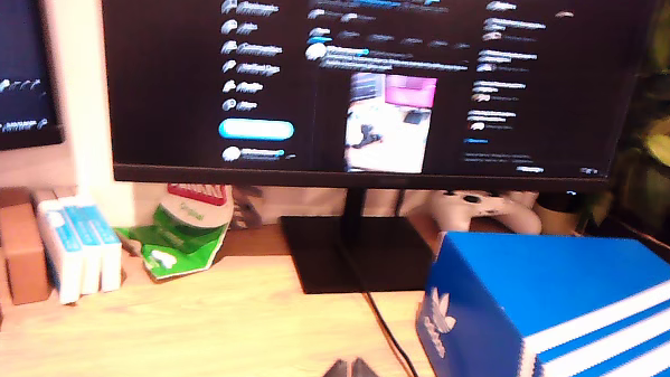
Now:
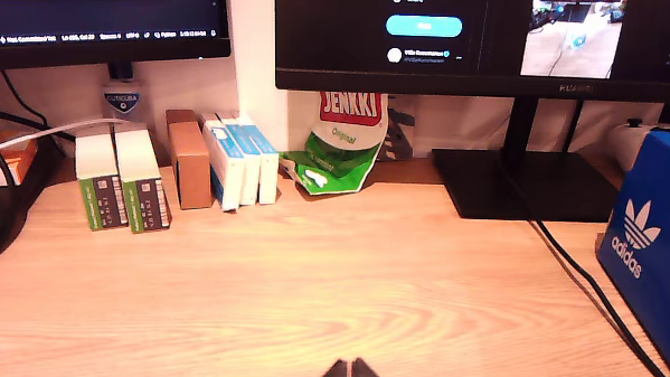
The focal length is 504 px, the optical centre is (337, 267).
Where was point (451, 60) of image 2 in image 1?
[285, 158]
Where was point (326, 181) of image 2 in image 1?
[174, 261]
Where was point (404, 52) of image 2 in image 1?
[241, 150]
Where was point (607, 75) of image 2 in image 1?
[420, 169]
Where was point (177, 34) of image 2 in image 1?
[3, 125]
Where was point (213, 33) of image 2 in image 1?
[44, 121]
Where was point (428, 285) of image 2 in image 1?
[271, 376]
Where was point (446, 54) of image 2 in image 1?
[281, 152]
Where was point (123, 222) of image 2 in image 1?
out of view
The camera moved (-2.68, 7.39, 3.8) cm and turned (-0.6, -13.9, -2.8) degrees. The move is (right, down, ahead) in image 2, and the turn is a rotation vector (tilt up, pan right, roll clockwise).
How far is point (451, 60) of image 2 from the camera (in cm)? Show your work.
In image 1: (285, 158)
Lens distortion: small
Corrected for the turn = (285, 158) rotated by (0.6, 13.9, 2.8) degrees = (413, 152)
Parallax in y = 152 - 60 = 92 px
Pixels from centre = 152 - 267 = -115 px
Depth = (focal length * move down - pixels from centre * move ahead) / parallax = (504 * 7.39 - (-115) * 3.8) / 92 = (3724.56 - (-437)) / 92 = 4161.56 / 92 = 45.2 cm
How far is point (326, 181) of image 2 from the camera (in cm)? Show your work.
In image 1: (174, 261)
Lens distortion: small
Corrected for the turn = (174, 261) rotated by (0.6, 13.9, 2.8) degrees = (302, 251)
Parallax in y = 251 - 181 = 70 px
Pixels from centre = 251 - 267 = -16 px
Depth = (focal length * move down - pixels from centre * move ahead) / parallax = (504 * 7.39 - (-16) * 3.8) / 70 = (3724.56 - (-60.8)) / 70 = 3785.36 / 70 = 54.1 cm
